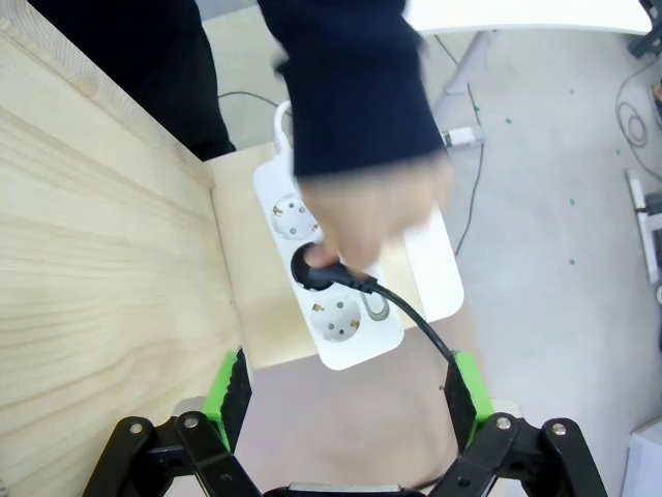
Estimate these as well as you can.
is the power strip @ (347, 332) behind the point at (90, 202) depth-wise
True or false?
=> true
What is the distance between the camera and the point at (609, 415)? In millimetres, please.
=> 1243 mm
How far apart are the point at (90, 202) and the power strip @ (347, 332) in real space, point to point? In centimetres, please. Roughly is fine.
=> 20 cm
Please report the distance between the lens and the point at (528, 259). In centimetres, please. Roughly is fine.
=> 131 cm
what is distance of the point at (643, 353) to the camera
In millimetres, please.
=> 1264 mm
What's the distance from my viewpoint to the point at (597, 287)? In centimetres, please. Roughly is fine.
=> 129 cm
